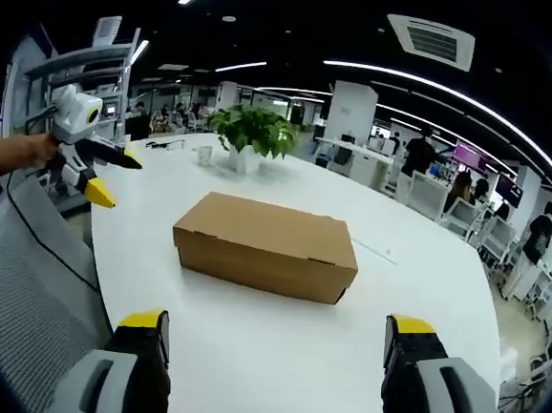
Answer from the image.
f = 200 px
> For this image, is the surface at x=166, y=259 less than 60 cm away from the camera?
Yes
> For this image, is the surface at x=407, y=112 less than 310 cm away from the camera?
No
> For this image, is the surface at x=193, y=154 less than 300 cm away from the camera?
Yes
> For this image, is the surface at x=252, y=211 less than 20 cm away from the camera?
No
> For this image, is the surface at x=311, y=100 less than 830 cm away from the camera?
Yes
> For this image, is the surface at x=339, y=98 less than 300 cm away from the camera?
No
